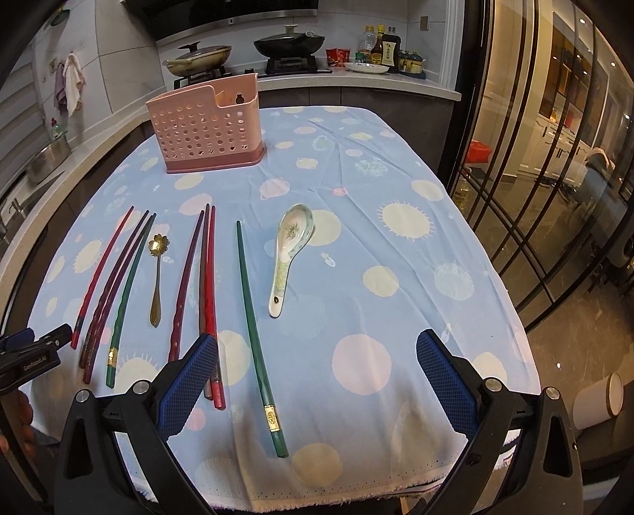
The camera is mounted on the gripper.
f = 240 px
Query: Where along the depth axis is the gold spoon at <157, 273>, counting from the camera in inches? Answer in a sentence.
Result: From the viewpoint of this photo, the gold spoon at <157, 273> is 8.9 in away.
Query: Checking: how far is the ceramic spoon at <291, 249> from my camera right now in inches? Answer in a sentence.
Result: Relative to the camera, the ceramic spoon at <291, 249> sits at a depth of 9.6 in.
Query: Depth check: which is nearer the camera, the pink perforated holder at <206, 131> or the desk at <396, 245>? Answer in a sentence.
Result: In the comparison between the pink perforated holder at <206, 131> and the desk at <396, 245>, the closer to the camera is the desk.
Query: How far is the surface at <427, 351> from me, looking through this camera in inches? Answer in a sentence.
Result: Looking through the camera, the surface at <427, 351> is about 4.0 in away.
